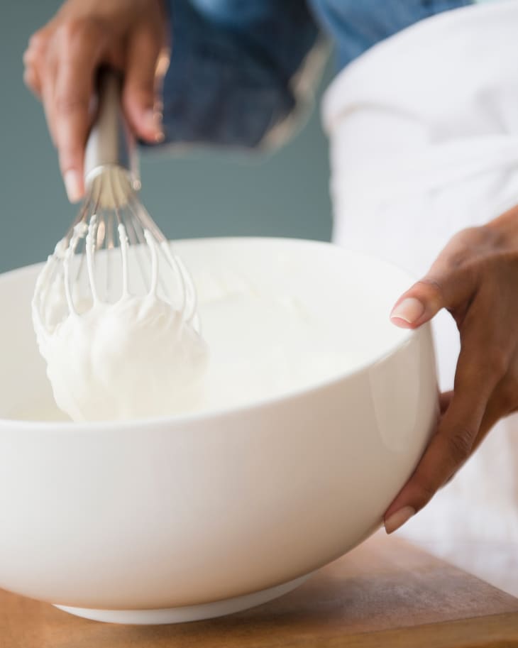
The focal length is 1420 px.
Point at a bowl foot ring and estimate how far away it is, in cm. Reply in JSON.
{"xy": [186, 610], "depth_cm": 60.5}
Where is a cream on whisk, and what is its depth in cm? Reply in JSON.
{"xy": [115, 340], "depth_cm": 64.3}
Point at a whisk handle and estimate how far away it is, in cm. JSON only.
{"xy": [108, 131], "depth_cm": 80.3}
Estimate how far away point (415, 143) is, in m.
0.845
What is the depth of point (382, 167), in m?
0.868
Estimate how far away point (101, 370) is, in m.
0.641
